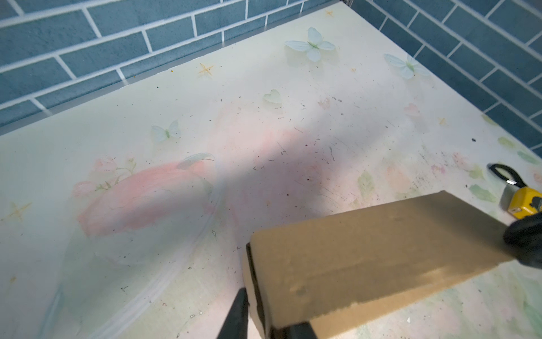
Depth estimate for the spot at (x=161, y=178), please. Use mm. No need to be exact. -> 274
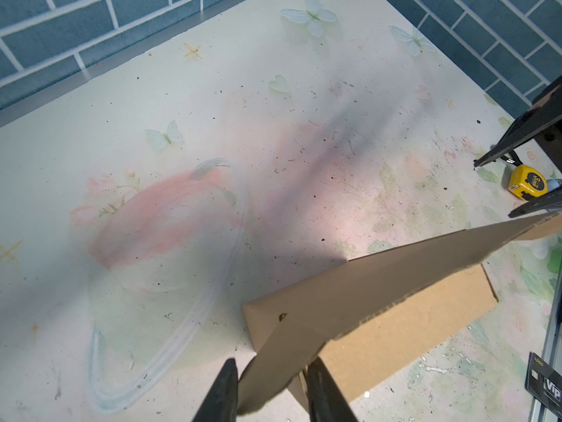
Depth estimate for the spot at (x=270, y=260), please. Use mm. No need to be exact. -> 290
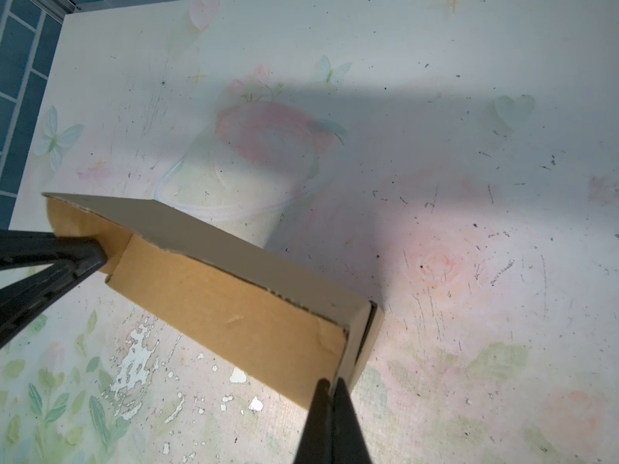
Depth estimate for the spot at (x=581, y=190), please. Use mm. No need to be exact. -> 215
